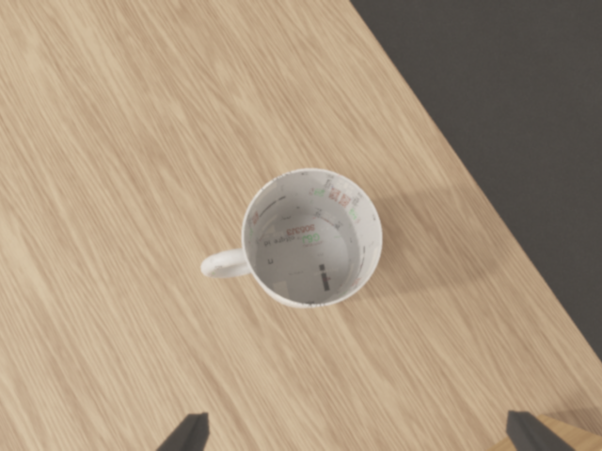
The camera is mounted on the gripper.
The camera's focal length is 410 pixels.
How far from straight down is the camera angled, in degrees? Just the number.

13

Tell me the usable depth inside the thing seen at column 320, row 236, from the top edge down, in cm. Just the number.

11.3

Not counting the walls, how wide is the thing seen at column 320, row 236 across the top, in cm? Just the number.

8.4

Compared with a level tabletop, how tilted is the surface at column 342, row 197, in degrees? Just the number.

90

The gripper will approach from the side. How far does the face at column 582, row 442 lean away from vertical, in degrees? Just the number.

0

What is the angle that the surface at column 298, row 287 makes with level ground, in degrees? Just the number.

0

